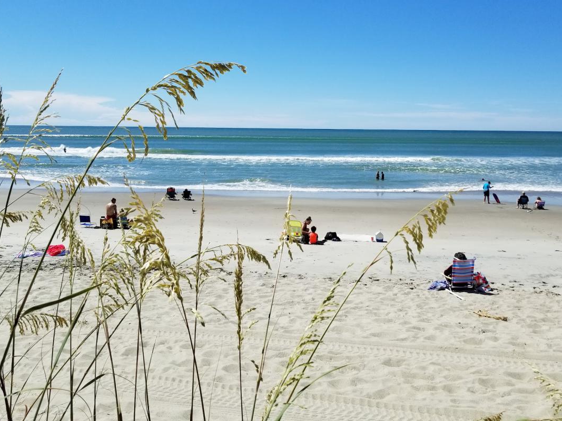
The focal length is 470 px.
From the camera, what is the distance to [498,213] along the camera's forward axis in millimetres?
19521

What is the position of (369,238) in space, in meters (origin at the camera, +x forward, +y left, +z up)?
(13.85, -2.62, -0.82)

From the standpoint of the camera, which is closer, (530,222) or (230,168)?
(530,222)

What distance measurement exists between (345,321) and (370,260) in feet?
14.4

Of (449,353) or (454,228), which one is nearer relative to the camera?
(449,353)

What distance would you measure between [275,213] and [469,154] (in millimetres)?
47451

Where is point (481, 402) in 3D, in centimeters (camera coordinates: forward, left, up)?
(453, -195, -187)

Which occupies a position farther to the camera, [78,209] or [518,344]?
[518,344]

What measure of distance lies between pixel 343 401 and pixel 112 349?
2.65 meters

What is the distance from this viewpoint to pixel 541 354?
569 cm

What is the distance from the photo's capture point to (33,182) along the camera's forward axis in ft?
92.3

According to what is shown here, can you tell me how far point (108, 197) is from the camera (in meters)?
23.9

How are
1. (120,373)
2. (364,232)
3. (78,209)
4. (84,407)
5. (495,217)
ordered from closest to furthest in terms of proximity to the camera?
(78,209) < (84,407) < (120,373) < (364,232) < (495,217)

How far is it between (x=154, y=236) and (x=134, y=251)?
12.6 inches

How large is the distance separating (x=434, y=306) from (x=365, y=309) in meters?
1.23

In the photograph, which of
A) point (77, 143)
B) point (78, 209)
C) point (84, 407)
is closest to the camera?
point (78, 209)

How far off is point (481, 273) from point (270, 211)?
1113cm

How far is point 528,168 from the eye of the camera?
136 feet

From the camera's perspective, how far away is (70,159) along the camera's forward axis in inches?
1851

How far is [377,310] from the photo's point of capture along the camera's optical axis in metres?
7.21

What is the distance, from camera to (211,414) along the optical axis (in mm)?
4194

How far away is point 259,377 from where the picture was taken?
1.62 metres

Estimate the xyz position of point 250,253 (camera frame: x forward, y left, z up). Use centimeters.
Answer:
(152, 10, -14)
